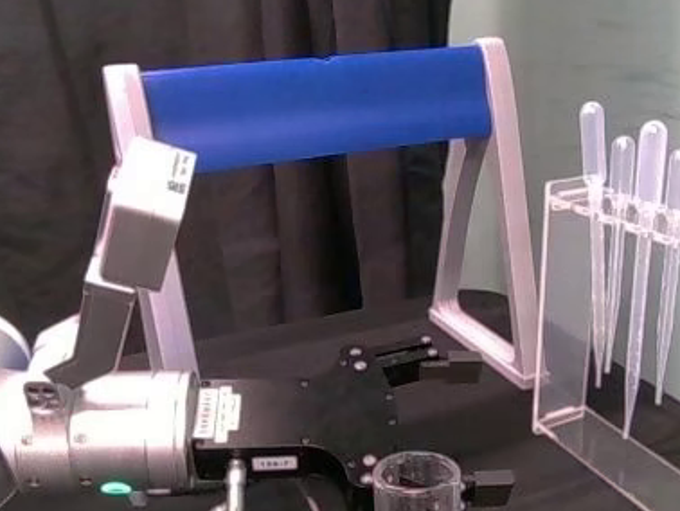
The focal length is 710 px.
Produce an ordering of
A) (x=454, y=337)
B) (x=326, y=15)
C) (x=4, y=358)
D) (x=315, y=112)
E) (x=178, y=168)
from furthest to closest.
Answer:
(x=326, y=15) > (x=454, y=337) > (x=315, y=112) > (x=4, y=358) > (x=178, y=168)

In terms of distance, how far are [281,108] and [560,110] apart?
2.371ft

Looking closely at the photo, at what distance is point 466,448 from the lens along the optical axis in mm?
517

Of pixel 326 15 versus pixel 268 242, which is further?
pixel 268 242

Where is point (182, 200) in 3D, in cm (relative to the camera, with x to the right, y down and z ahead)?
(-5.4, -1.9, 25.0)

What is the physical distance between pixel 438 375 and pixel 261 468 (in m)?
0.111

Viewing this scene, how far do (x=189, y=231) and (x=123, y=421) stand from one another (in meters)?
0.821

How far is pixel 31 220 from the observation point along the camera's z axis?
1098mm

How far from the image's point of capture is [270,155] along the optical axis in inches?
20.07

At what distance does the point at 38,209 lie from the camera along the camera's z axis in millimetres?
1096

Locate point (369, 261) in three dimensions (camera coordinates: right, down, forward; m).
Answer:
(0.040, 0.009, 0.950)

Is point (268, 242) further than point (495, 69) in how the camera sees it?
Yes

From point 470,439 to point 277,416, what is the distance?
0.238 m

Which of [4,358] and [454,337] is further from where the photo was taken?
[454,337]

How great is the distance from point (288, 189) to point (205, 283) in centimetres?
24.9

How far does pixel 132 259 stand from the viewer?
0.255 meters

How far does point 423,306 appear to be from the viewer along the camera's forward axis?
77.1 centimetres

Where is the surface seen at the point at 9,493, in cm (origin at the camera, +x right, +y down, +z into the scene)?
(-15.8, 11.4, 33.6)

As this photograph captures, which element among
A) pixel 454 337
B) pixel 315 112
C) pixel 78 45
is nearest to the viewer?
pixel 315 112

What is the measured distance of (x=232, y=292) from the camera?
113.6cm

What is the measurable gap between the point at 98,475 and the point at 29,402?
0.046 m

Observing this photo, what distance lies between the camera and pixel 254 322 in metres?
1.147

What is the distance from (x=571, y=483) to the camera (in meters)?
0.469
